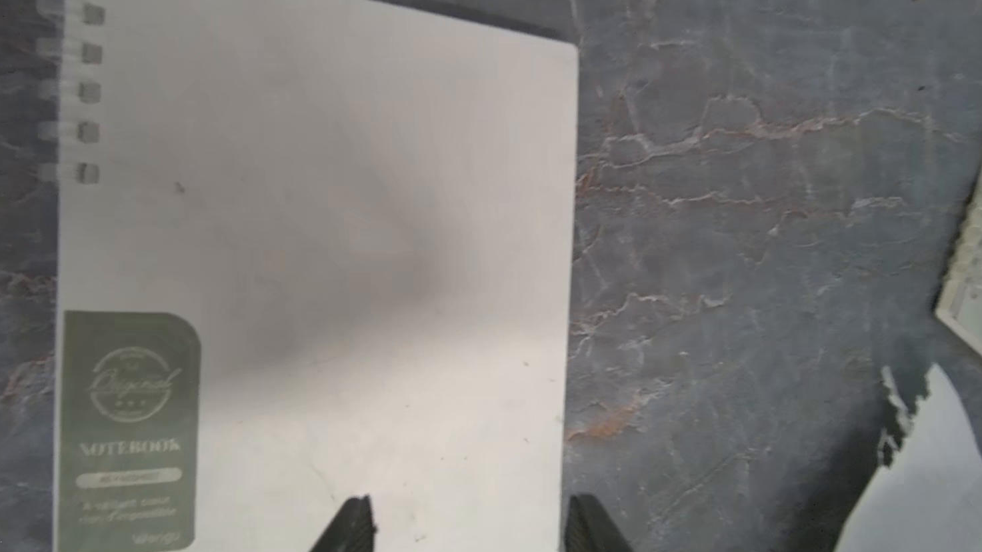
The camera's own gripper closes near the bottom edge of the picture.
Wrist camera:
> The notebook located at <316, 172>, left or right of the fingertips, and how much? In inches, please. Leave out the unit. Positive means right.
-1.8
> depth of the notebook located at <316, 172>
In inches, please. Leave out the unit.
5.4
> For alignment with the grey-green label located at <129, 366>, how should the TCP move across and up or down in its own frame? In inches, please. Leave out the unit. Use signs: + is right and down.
(-3.8, -0.3)
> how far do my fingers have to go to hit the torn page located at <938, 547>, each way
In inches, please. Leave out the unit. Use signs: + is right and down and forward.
(9.7, 5.2, 3.3)
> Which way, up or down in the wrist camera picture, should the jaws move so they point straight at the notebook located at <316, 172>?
up
